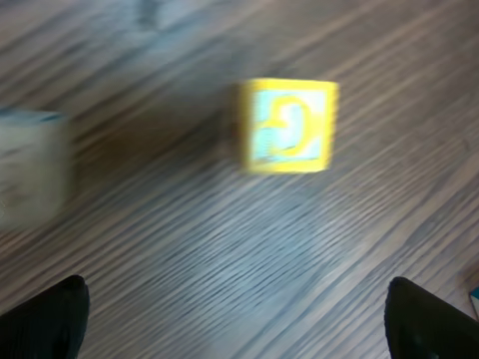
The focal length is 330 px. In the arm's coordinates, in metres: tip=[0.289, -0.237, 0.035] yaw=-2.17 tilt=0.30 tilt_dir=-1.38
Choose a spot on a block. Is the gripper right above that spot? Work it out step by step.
Block: pixel (289, 106)
Going straight down, the gripper lands at: (207, 235)
Offset right in the image ~ 0.020 m
Offset up in the image ~ 0.054 m
Image right, in the arm's axes = (cos(yaw), sin(yaw)) = (cos(-2.17), sin(-2.17)) = (-0.564, -0.826)
Image up, in the arm's axes = (-sin(yaw), cos(yaw)) = (0.826, -0.564)
Move = offset right * image right + offset up * image up = 0.020 * (-0.564, -0.826) + 0.054 * (0.826, -0.564) = (0.033, -0.047) m
Goal = tip + move = (0.289, -0.237) + (0.033, -0.047) = (0.322, -0.284) m
Length of the move = sqrt(0.033**2 + (-0.047)**2) = 0.057 m
Lined up (within 0.02 m)? 0.057 >= 0.02, so no
